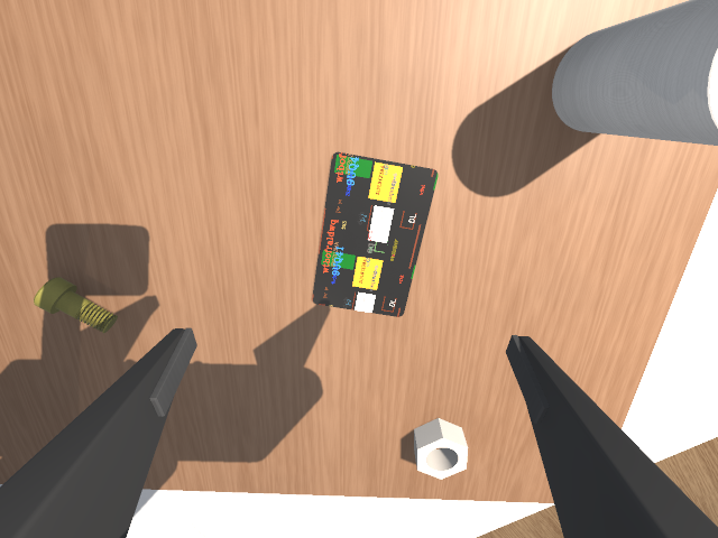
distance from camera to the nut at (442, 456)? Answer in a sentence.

The nut at (442, 456) sits about 25.8 cm away.

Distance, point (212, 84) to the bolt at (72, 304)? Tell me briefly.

Best guess: 14.1 cm.

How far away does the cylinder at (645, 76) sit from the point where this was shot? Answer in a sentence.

I'd estimate 11.7 cm.

